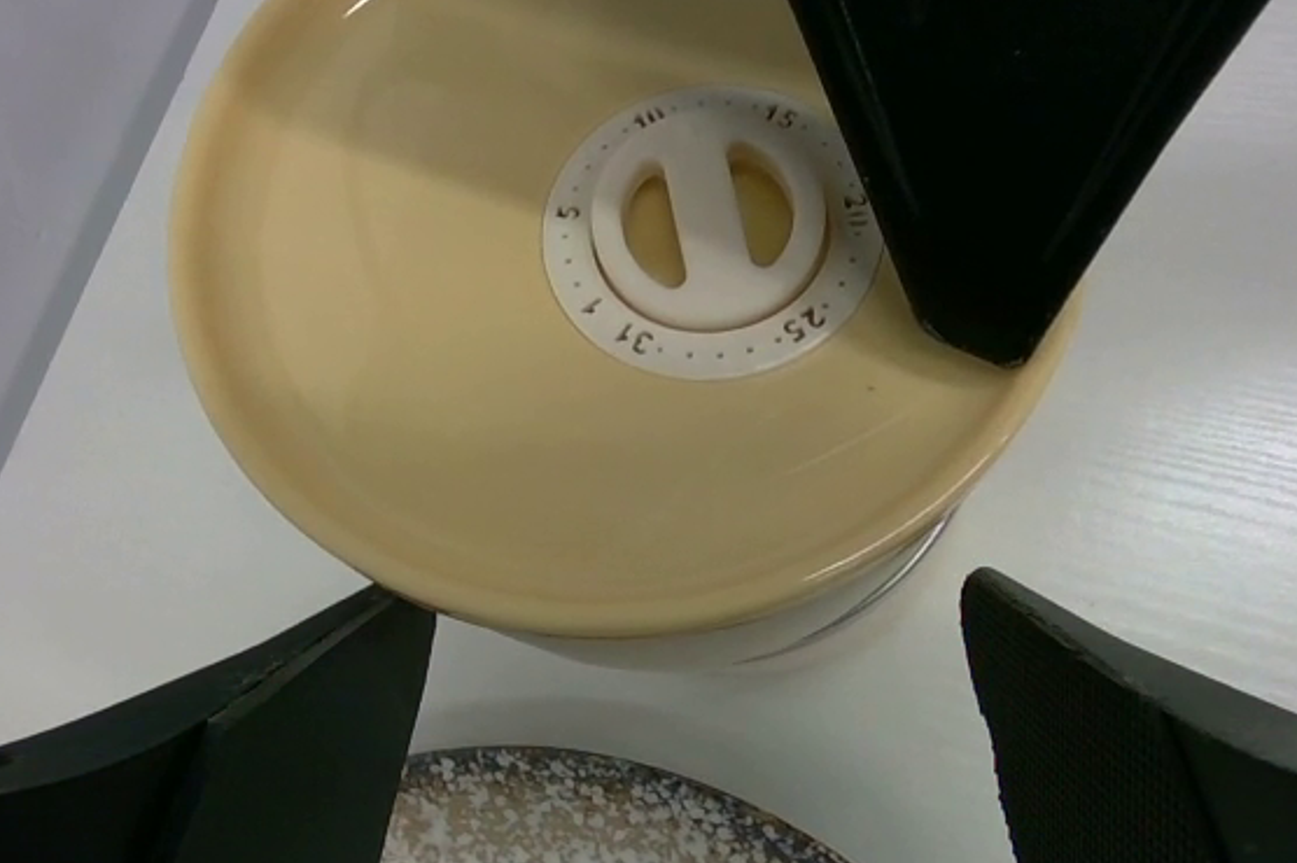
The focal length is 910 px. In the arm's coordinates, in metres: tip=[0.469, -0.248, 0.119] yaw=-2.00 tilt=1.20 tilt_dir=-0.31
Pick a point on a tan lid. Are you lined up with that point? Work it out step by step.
Tan lid: at (463, 362)
Where the gripper would land if lowered straight down: (689, 596)
Offset right in the image: about -0.014 m
Offset up in the image: about 0.020 m
Image right, in the arm's axes = (cos(yaw), sin(yaw)) = (cos(-2.00), sin(-2.00)) = (-0.416, -0.909)
Image up, in the arm's axes = (-sin(yaw), cos(yaw)) = (0.909, -0.416)
Move = offset right * image right + offset up * image up = -0.014 * (-0.416, -0.909) + 0.020 * (0.909, -0.416) = (0.024, 0.004) m
Target = tip + move = (0.469, -0.248) + (0.024, 0.004) = (0.493, -0.244) m
Distance to move = sqrt(0.024^2 + 0.004^2) = 0.024 m
Lined up (within 0.02 m)? 0.024 >= 0.02, so no
